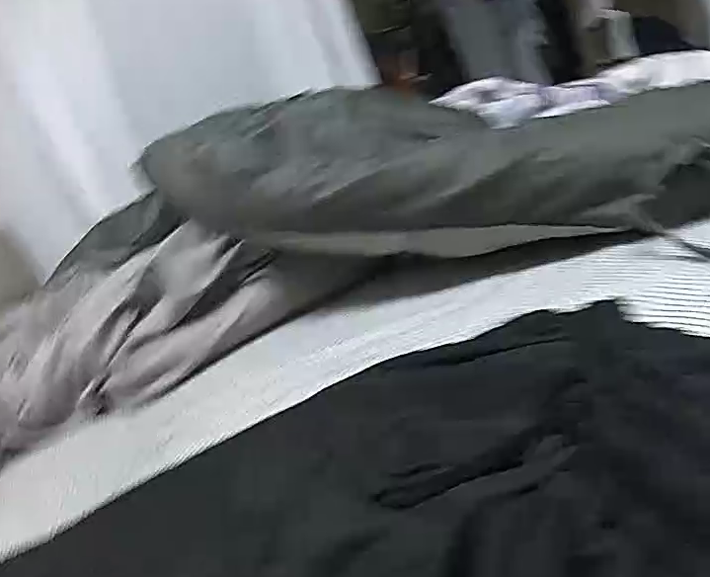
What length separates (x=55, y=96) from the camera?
193.0 centimetres

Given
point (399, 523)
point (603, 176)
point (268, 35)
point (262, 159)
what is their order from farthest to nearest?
point (268, 35)
point (262, 159)
point (603, 176)
point (399, 523)

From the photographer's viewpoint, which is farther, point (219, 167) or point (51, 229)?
point (51, 229)

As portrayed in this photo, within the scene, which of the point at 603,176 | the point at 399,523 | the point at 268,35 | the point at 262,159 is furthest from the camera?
the point at 268,35

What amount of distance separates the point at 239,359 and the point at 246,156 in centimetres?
29.5

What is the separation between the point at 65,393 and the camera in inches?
38.18

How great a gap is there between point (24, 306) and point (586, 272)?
3.720 feet

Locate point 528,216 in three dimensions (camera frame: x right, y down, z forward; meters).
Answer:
(0.179, -0.080, 0.632)

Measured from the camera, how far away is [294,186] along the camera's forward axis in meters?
0.779

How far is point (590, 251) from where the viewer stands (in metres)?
0.607

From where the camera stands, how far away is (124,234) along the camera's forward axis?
49.37 inches

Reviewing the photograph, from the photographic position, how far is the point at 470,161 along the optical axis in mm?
650

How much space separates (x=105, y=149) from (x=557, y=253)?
1.799 m

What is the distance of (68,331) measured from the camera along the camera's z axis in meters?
0.977

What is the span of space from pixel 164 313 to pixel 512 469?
2.397ft

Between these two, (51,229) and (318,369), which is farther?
(51,229)

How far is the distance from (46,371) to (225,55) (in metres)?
1.270

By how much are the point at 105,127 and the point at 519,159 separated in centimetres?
176.7

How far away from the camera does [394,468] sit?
32.7 centimetres

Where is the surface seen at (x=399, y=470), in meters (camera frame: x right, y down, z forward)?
(0.023, 0.098, 0.322)

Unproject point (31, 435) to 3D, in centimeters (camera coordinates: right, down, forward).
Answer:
(-61.1, 21.7, 99.8)

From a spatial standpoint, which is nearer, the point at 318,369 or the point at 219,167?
the point at 318,369

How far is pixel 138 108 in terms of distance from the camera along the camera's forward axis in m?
1.950
